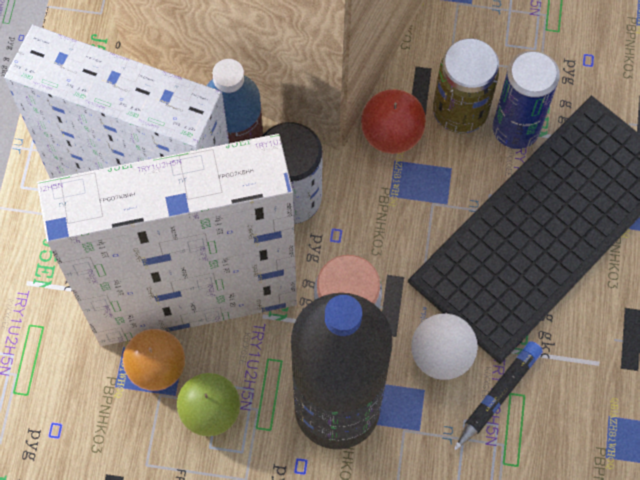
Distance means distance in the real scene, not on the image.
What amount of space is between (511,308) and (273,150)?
37.5 centimetres

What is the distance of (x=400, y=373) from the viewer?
4.601 feet

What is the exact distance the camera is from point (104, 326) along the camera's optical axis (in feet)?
4.450

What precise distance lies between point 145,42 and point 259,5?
0.787 ft

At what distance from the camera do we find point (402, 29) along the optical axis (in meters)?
1.513

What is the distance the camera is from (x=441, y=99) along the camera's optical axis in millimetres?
1452

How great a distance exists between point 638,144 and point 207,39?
0.480 metres

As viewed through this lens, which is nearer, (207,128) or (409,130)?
(207,128)

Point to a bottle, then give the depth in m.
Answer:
[339, 369], 1.140 m

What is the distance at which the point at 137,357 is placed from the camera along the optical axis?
1.350 meters

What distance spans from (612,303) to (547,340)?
8.2 cm

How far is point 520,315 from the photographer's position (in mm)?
1408

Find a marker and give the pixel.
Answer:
[500,392]

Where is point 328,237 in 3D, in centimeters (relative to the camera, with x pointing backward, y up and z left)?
(-145.6, 0.3, -0.9)

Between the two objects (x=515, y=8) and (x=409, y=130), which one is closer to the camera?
(x=409, y=130)

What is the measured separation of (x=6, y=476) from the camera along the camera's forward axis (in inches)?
53.62

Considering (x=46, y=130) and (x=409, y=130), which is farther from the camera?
(x=409, y=130)

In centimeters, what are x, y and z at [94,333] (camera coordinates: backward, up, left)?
(-136.9, -9.4, 22.7)

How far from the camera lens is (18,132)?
1500 millimetres
